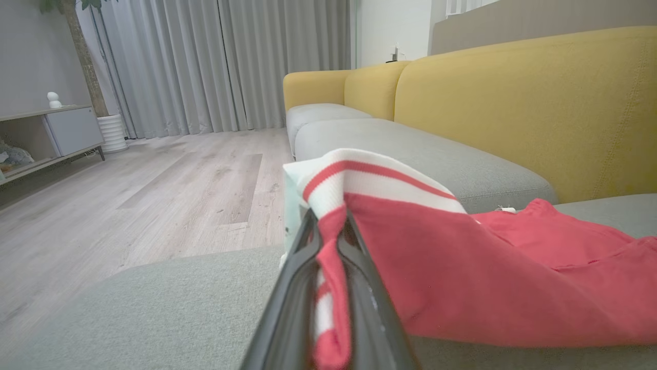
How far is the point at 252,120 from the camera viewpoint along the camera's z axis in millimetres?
3322

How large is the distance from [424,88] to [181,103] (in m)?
3.043

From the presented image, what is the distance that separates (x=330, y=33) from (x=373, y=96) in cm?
195.1

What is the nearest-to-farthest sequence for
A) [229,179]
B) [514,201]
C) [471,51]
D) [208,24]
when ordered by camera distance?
[514,201], [471,51], [229,179], [208,24]

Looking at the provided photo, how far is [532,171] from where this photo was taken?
0.632 meters

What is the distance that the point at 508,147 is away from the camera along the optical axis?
74.7 cm

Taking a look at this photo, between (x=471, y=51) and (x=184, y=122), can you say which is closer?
(x=471, y=51)

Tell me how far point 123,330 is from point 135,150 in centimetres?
299.1

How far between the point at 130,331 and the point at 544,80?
3.090 feet

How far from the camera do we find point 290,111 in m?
2.315

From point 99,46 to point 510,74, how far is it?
388.9 centimetres

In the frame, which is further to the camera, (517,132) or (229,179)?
(229,179)

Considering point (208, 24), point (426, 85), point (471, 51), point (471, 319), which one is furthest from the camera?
point (208, 24)

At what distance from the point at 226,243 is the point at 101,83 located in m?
3.025

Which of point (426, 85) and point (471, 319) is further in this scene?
point (426, 85)

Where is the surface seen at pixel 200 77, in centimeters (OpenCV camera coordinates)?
(-155.0, -144.9, 302.2)

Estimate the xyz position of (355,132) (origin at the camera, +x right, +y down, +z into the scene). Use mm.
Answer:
(114, -261, 1031)

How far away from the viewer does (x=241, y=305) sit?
0.777 feet

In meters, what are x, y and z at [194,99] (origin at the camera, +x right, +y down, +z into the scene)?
(-1.668, -1.199, 3.097)

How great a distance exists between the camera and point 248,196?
4.509 ft

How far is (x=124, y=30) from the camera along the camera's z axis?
2.669m

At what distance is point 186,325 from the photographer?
0.220 m

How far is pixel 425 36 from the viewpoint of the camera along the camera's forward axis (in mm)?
1612
